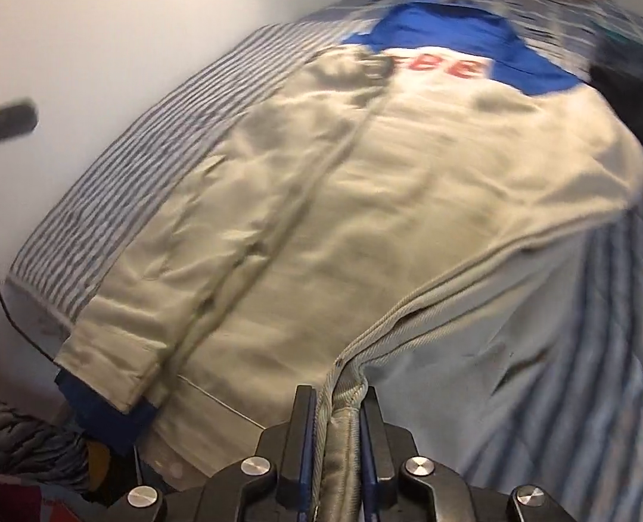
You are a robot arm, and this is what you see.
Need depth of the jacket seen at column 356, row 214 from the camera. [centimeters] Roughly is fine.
29 centimeters
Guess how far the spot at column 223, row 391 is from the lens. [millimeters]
228 millimeters
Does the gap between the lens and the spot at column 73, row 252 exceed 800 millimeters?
no
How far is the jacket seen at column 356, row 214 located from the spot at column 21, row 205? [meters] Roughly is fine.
0.55 meters
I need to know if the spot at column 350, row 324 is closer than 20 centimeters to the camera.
no
